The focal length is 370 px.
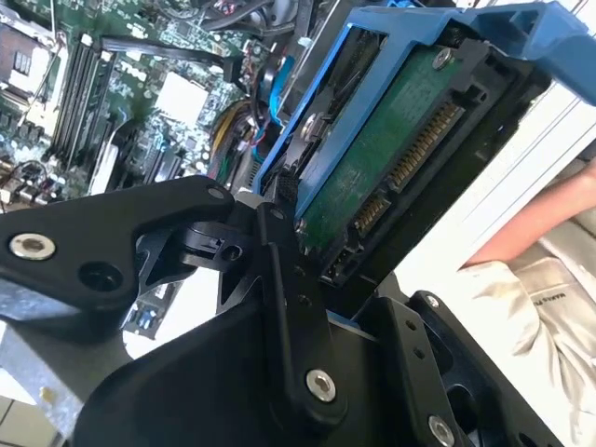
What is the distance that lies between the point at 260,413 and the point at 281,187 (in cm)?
9.1

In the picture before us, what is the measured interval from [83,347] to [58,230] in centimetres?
2.2

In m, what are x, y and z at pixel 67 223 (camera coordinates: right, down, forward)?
(-0.044, 0.000, 0.070)

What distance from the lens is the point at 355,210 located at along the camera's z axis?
10.5 cm

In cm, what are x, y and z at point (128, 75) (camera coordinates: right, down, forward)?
(-17.7, -15.4, 38.4)

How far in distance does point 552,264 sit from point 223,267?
693mm

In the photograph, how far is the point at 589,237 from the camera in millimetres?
685

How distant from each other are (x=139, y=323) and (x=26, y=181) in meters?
0.219

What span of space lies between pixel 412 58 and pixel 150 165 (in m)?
0.389

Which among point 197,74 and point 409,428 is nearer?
point 409,428

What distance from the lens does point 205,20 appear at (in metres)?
0.358

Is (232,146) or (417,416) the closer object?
(417,416)

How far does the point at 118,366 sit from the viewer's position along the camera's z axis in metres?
0.063

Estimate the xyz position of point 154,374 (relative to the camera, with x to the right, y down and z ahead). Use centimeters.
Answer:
(-2.3, 2.5, 5.9)

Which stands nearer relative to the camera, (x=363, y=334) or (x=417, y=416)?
(x=417, y=416)

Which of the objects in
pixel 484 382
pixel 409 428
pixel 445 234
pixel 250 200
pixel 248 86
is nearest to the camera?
pixel 409 428

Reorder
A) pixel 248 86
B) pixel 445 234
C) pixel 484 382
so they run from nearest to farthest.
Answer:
pixel 484 382, pixel 248 86, pixel 445 234

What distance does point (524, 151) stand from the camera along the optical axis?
457mm

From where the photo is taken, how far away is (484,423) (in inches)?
3.39

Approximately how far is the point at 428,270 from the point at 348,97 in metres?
0.470

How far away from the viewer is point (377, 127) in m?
0.110

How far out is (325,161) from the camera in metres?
0.130

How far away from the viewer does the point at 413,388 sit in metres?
0.074
